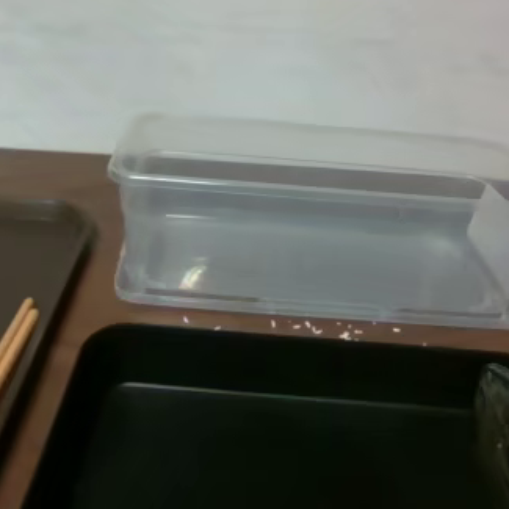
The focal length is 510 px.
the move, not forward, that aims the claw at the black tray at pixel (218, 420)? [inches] About 0.1 inches to the right and 6.0 inches down.
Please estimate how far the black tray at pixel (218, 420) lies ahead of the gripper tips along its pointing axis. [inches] About 5.9 inches along the axis.
